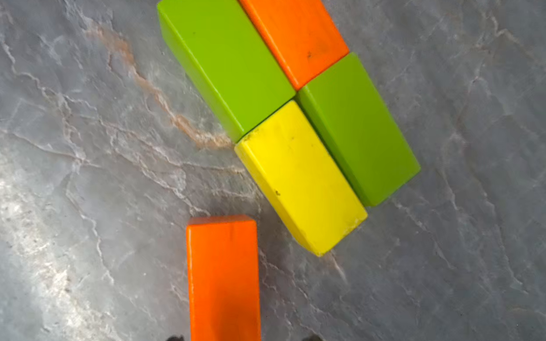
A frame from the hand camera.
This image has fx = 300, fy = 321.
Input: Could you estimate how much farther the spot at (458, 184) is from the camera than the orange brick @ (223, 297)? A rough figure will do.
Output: Depth difference is 3 inches.
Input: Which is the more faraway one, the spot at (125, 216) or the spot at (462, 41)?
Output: That's the spot at (462, 41).
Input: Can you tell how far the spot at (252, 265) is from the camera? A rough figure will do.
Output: Maybe 5 inches.
